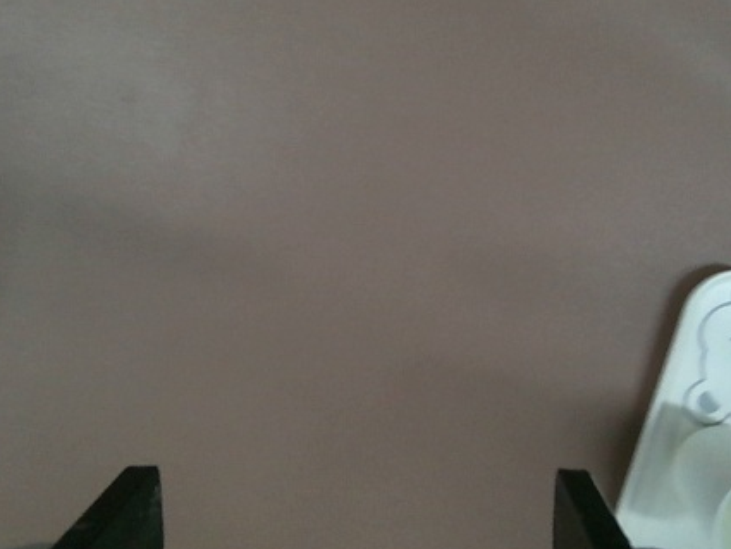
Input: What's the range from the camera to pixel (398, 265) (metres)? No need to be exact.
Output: approx. 0.42 m
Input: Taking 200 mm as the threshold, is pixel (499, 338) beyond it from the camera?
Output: yes
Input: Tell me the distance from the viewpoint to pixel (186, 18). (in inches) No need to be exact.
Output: approx. 16 in
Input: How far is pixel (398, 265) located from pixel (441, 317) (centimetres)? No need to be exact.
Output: approx. 4 cm
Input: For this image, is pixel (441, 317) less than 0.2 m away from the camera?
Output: no
